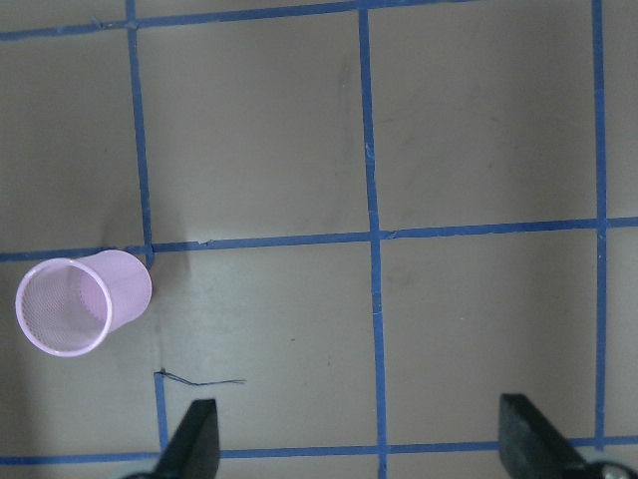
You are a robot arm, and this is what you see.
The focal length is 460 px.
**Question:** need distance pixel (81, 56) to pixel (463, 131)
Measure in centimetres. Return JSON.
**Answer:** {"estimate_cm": 41.3}

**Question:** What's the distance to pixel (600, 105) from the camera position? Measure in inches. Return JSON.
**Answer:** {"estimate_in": 18.8}

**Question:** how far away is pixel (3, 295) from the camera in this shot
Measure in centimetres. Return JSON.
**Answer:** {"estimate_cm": 52.0}

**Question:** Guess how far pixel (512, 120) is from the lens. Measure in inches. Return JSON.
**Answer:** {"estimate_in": 19.0}

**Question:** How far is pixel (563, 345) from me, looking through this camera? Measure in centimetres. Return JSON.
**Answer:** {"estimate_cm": 50.0}

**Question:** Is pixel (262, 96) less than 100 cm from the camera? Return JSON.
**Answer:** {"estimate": true}

